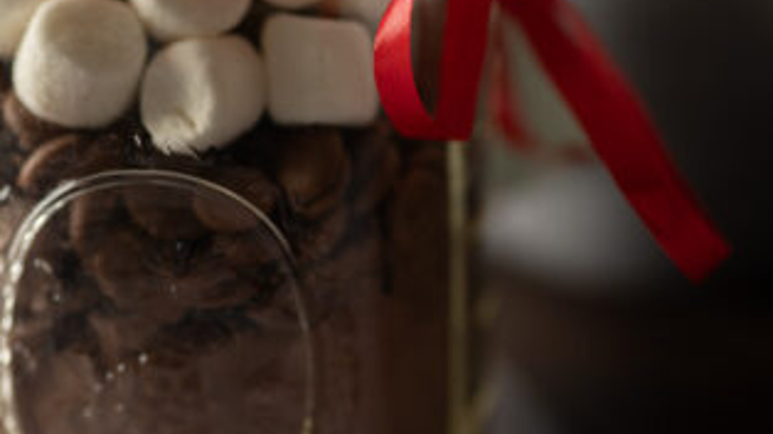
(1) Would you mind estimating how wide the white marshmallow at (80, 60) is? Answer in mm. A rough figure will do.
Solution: 17
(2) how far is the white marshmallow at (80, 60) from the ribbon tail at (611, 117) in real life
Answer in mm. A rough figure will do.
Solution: 70
